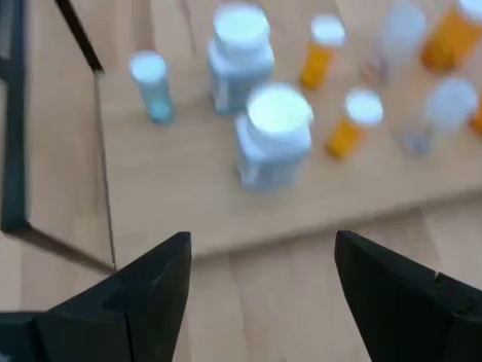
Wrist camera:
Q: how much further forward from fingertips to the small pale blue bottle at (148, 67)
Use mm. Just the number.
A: 168
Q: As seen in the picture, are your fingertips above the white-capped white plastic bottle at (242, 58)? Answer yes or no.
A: no
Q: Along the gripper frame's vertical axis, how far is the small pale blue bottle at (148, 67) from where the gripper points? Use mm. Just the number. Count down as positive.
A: -53
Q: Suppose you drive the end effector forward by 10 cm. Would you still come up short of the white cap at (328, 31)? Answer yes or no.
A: yes
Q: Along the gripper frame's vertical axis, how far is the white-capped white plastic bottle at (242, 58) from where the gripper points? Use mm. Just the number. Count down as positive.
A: -59
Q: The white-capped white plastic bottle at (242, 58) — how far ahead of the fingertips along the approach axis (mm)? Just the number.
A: 163
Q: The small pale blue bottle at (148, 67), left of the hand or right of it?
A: left
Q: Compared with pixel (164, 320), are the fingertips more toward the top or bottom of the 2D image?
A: top
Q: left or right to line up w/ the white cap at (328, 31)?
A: right
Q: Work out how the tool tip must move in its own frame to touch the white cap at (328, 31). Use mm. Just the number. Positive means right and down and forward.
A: 67, -80, 196
